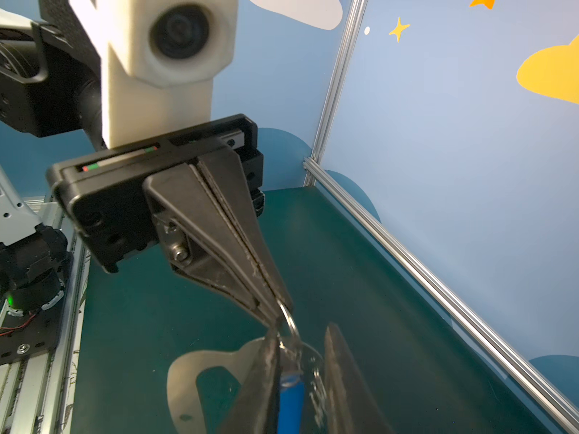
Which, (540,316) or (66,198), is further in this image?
(540,316)

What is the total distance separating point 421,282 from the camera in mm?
595

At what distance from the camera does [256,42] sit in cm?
65.7

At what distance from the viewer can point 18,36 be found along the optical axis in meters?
0.159

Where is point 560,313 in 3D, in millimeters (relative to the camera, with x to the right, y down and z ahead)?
(483, 161, 430)

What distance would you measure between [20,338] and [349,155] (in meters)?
0.842

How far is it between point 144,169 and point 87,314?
0.486 meters

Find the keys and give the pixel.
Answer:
(291, 395)

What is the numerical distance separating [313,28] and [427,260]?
71.1 centimetres

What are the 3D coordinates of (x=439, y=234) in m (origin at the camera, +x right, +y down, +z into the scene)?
(0.375, 0.039, 0.601)

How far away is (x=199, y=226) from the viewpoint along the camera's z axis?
10.7cm

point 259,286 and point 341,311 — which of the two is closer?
point 259,286

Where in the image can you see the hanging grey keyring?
(179,384)

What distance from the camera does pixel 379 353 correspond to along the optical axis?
512 millimetres

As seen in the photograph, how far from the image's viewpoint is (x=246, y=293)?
11.6cm

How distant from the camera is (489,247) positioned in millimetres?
512

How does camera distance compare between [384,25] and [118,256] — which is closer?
[118,256]

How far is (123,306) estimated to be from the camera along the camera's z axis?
481mm

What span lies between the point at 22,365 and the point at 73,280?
0.459 feet
